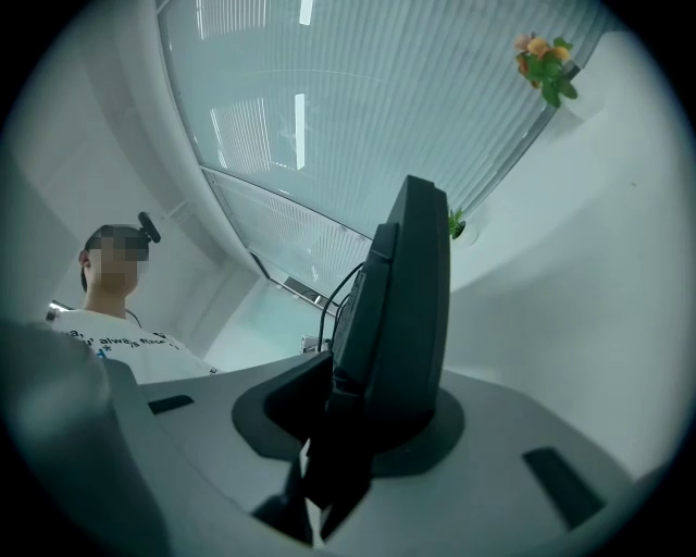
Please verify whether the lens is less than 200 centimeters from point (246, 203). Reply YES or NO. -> YES
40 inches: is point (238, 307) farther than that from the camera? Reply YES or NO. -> YES
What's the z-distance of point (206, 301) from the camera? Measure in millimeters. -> approximately 2240 millimeters
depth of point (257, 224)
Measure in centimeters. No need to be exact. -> approximately 111 centimeters
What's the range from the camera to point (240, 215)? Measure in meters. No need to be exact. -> approximately 1.11 meters
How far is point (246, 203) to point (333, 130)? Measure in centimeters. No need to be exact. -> approximately 83 centimeters
